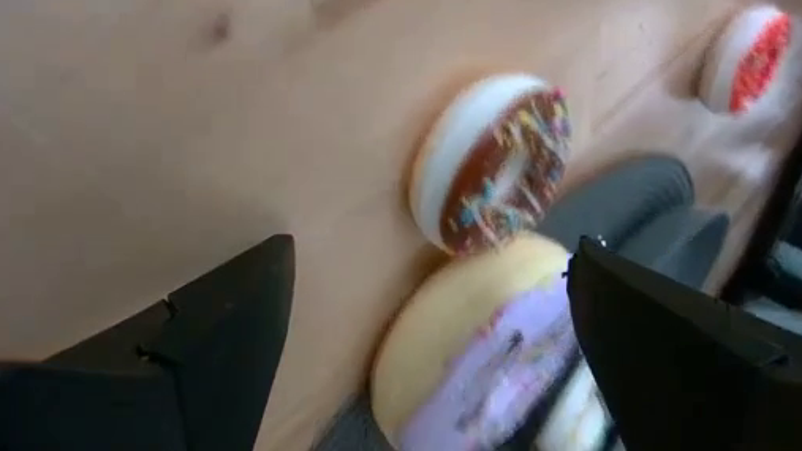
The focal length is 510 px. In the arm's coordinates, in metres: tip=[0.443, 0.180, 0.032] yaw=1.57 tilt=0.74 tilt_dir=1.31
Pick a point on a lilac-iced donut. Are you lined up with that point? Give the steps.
Lilac-iced donut: at (484, 360)
Where the gripper would land, going straight down: (375, 221)
Error right in the picture ~ 0.013 m
Error up in the picture ~ -0.036 m
Picture right, in the arm's axes = (cos(yaw), sin(yaw)) = (cos(1.57), sin(1.57)) = (0.001, 1.000)
Picture up, in the arm's axes = (-sin(yaw), cos(yaw)) = (-1.000, 0.001)
Move = error right * picture right + error up * picture up = 0.013 * (0.001, 1.000) + (-0.036) * (-1.000, 0.001) = (0.036, 0.013) m
Goal = tip + move = (0.443, 0.180) + (0.036, 0.013) = (0.479, 0.193) m
Distance to move = sqrt(0.036**2 + 0.013**2) = 0.038 m
Lined up (within 0.02 m)? 0.038 >= 0.02, so no
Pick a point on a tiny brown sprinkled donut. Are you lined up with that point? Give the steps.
Tiny brown sprinkled donut: at (492, 163)
Where the gripper would land, going straight down: (375, 221)
Error right in the picture ~ 0.019 m
Error up in the picture ~ 0.016 m
Picture right, in the arm's axes = (cos(yaw), sin(yaw)) = (cos(1.57), sin(1.57)) = (0.001, 1.000)
Picture up, in the arm's axes = (-sin(yaw), cos(yaw)) = (-1.000, 0.001)
Move = error right * picture right + error up * picture up = 0.019 * (0.001, 1.000) + 0.016 * (-1.000, 0.001) = (-0.016, 0.019) m
Goal = tip + move = (0.443, 0.180) + (-0.016, 0.019) = (0.427, 0.199) m
Distance to move = sqrt((-0.016)**2 + 0.019**2) = 0.025 m
Lined up (within 0.02 m)? 0.025 >= 0.02, so no
